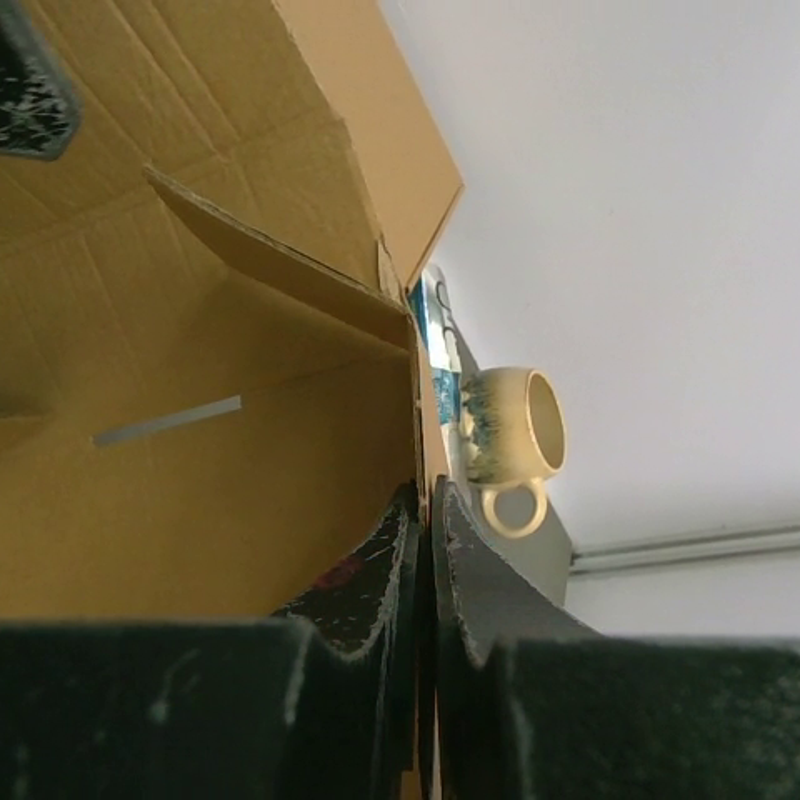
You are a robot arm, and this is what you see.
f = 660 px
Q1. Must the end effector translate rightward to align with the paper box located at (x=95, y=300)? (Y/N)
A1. N.

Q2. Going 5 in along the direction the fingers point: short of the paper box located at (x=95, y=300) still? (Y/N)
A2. N.

